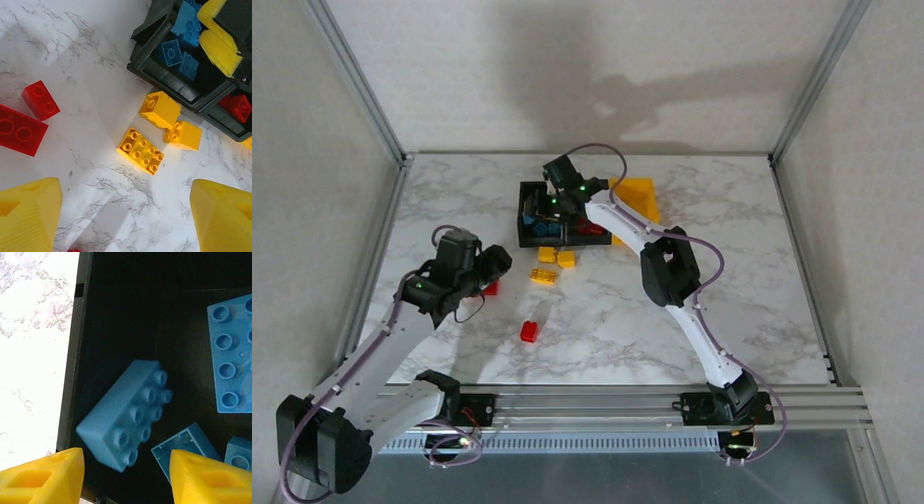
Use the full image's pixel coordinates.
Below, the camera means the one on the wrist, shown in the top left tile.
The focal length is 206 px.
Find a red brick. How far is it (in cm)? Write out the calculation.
Pixel: (237, 107)
Endpoints: (228, 100), (250, 113)
Apparent size = sqrt((250 - 228)^2 + (113 - 100)^2) = 26 px
Actual size: about 4.2 cm
Distance from the camera = focal length * actual size / apparent size = 206 * 4.2 / 26 = 33.3 cm
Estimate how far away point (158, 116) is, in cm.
25.1
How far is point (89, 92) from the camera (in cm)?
23.9
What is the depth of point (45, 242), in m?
0.08
